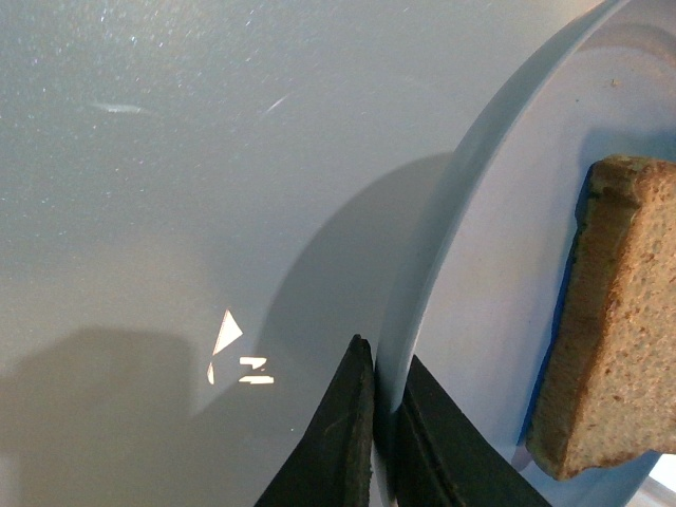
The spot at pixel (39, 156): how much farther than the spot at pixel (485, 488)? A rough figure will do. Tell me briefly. Around 6 centimetres deeper.
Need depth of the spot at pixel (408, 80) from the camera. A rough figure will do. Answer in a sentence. It's 17 centimetres away.
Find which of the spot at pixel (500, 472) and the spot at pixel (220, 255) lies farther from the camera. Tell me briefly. The spot at pixel (220, 255), by depth.
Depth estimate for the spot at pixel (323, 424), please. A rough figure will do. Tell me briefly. 7 centimetres or so.
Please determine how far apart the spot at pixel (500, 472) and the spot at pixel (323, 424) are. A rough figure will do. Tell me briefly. Roughly 3 centimetres in a straight line.
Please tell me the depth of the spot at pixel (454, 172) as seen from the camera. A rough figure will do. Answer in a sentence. The camera is 8 centimetres from the spot at pixel (454, 172).
